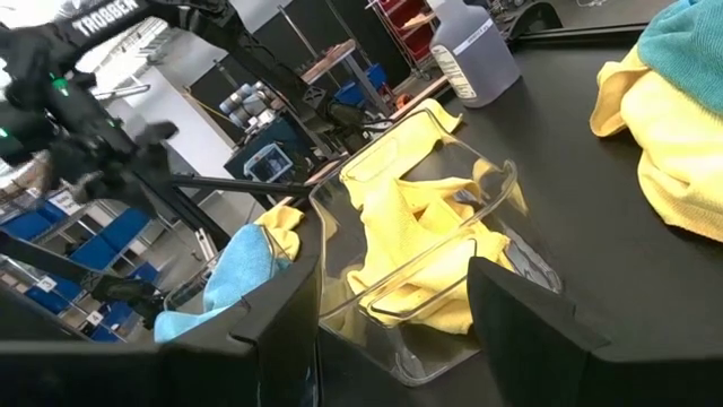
1. If the image were mirrored left to right before planning, on which side, right or left, would the yellow towel at (676, 130) appear?
left
2. Between the blue towel at (679, 44) and the image centre, which has the larger pixel x-coordinate, the centre or the object?
the object
3. Suppose a fan blew on the yellow towel at (676, 130) from the side that faces the centre of the picture. Which way would it get pushed, left or right?
right
